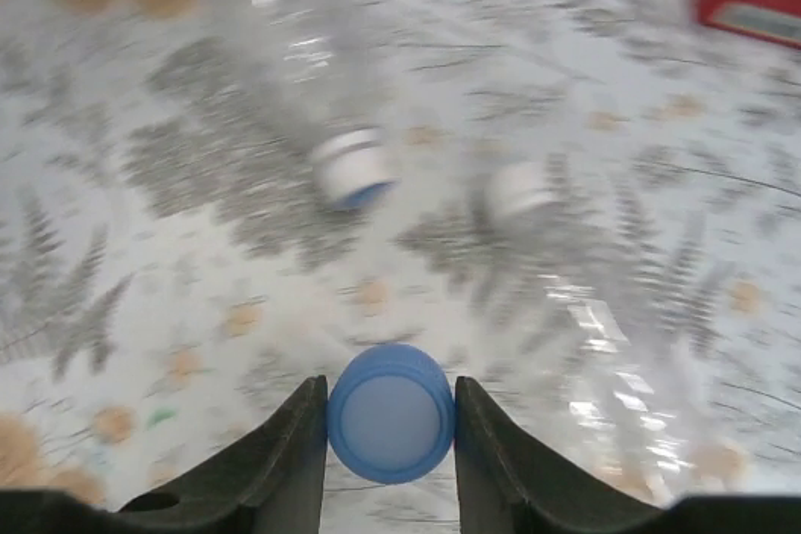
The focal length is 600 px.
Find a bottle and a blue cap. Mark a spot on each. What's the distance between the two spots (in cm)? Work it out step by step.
Bottle: at (284, 9), depth ≈ 29.0 cm
Blue cap: at (392, 404), depth ≈ 13.6 cm
Gap in the image plane ≈ 17.9 cm
Depth gap = 29.0 - 13.6 = 15.4 cm
Distance = √(gap in the image plane² + depth gap²) = √(17.9² + 15.4²) = 23.6 cm
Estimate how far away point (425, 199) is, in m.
0.28
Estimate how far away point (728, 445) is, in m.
0.28
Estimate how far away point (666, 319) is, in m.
0.28
